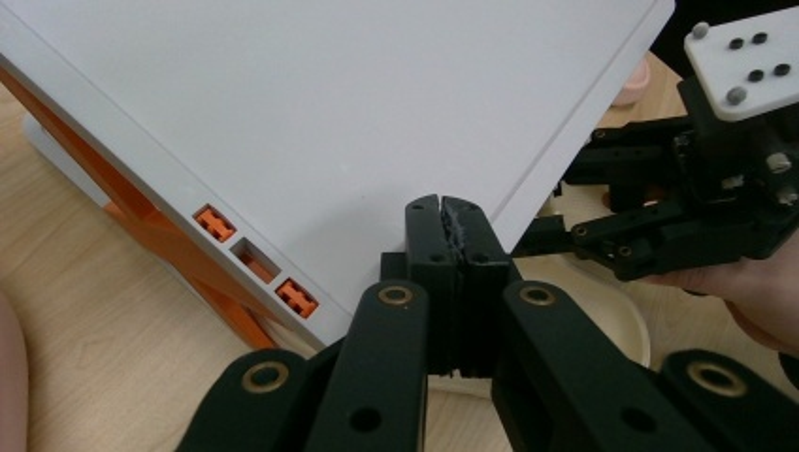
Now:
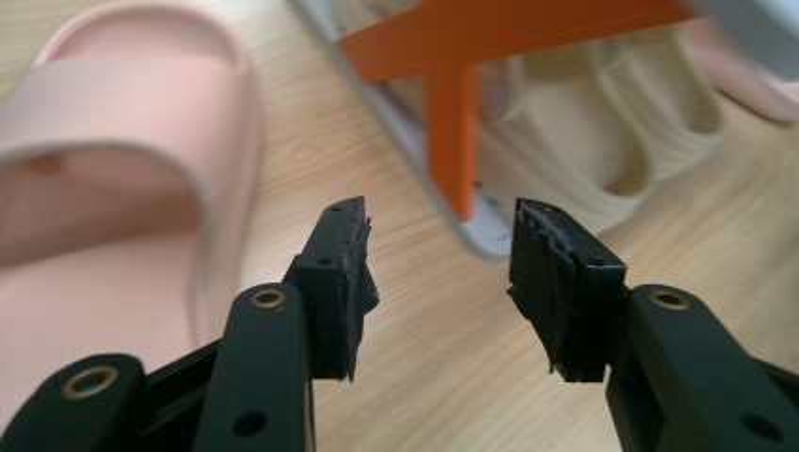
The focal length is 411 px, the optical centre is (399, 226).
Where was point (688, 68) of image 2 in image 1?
hidden
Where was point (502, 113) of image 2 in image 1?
hidden
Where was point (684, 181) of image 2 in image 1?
hidden
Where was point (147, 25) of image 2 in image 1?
out of view
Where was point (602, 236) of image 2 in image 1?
hidden
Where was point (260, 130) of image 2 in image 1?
[35, 346]
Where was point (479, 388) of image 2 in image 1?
out of view
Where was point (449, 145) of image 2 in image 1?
[230, 320]
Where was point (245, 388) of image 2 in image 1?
on the gripper
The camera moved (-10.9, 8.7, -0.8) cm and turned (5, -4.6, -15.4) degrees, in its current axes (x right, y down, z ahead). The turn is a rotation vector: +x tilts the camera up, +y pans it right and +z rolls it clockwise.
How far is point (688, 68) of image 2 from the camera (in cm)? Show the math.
In image 1: hidden, so can't triangulate
Depth ~ 26.8 cm
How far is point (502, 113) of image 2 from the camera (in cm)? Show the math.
In image 1: hidden, so can't triangulate
Depth ~ 21.6 cm
